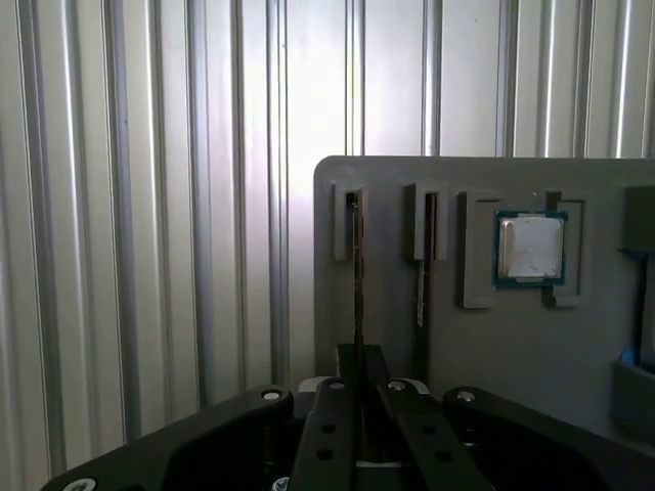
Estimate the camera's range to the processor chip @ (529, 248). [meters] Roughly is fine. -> Depth: 0.19 m.
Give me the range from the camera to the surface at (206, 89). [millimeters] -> Looks like 199 mm.
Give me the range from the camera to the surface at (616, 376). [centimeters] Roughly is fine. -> It's roughly 21 cm from the lens.
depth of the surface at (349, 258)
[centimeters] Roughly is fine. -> The camera is 20 cm from the surface at (349, 258).
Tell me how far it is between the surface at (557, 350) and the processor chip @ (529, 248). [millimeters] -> Roughly 62 mm in a straight line.
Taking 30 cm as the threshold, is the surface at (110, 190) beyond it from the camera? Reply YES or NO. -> NO
